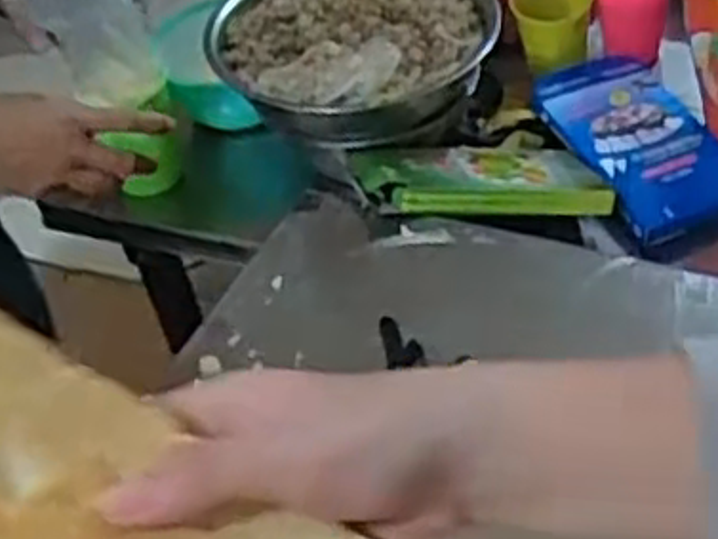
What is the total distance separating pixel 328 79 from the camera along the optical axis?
0.99m

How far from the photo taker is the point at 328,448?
0.39 m

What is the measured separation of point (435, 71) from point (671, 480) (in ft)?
2.11

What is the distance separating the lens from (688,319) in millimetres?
861

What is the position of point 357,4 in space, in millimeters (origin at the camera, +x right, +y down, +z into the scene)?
(-1, -228, 1064)

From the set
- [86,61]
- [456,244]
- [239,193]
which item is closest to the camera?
[456,244]

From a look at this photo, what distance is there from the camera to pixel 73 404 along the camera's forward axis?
378 mm

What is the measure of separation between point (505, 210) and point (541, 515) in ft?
1.76

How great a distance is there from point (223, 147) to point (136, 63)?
180 mm

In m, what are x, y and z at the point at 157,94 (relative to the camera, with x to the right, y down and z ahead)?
(-0.169, -0.152, 1.101)

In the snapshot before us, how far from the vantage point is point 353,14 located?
1064 millimetres

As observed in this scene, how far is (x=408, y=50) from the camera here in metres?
1.03

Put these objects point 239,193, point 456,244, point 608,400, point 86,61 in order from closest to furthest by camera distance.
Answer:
point 608,400, point 456,244, point 86,61, point 239,193

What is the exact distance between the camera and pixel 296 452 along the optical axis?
15.46 inches

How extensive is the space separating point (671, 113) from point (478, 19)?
0.19 metres

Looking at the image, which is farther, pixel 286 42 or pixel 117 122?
pixel 286 42

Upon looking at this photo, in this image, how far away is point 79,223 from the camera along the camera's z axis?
1.12 m

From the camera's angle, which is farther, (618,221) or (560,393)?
(618,221)

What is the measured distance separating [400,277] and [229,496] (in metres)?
0.53

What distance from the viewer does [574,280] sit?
868mm

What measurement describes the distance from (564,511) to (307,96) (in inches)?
24.10

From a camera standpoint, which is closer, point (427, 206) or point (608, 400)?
point (608, 400)

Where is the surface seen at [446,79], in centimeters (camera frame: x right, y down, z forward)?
(7.2, -15.7, 100.9)
